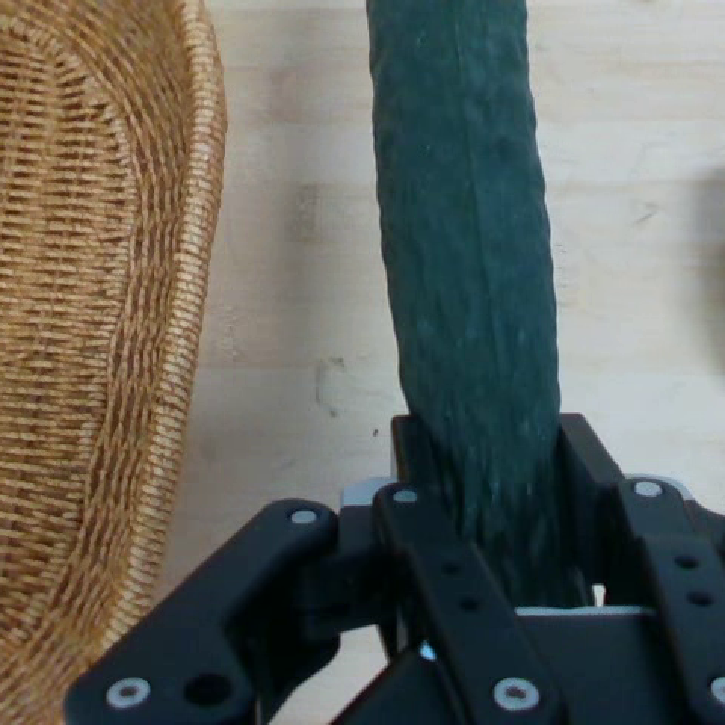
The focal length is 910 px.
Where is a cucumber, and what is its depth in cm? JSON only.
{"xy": [456, 154], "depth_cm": 18.4}
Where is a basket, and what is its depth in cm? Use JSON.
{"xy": [30, 346], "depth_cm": 32.3}
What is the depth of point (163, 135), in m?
0.32
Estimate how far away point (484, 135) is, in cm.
18.5
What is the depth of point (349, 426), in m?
0.32
